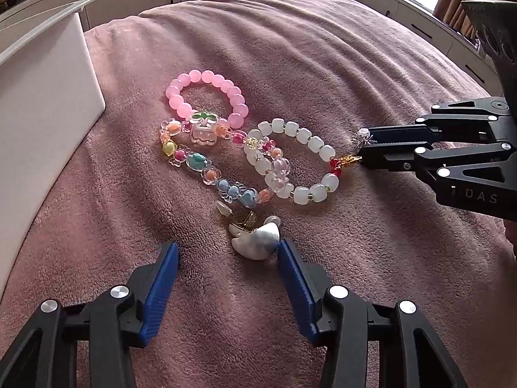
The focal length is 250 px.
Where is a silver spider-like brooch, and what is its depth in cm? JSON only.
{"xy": [361, 138], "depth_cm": 16.0}
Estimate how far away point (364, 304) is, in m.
0.065
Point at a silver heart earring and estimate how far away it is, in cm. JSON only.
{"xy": [255, 240], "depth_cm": 11.7}
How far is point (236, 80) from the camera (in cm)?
20.6
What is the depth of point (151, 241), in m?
0.123
